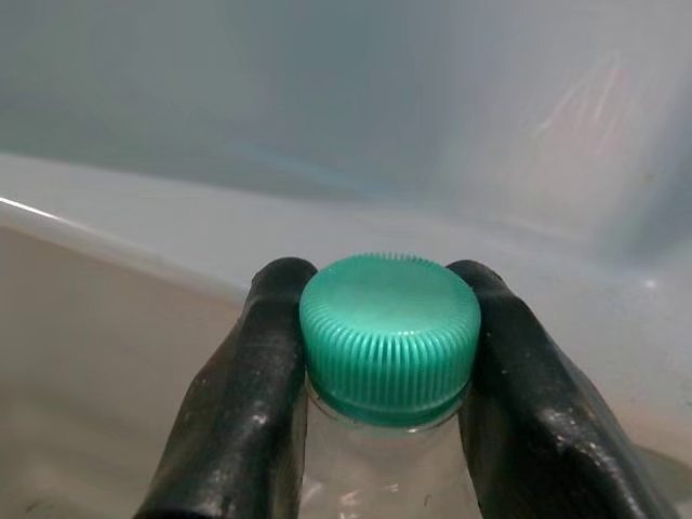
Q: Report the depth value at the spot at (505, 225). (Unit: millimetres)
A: around 158 mm
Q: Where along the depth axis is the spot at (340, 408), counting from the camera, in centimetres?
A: around 6.9 cm
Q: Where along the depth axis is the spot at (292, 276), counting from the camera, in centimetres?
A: around 8.1 cm
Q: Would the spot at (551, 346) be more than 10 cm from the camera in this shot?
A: no
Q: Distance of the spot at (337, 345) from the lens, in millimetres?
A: around 66 mm
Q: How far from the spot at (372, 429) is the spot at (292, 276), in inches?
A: around 1.2 in
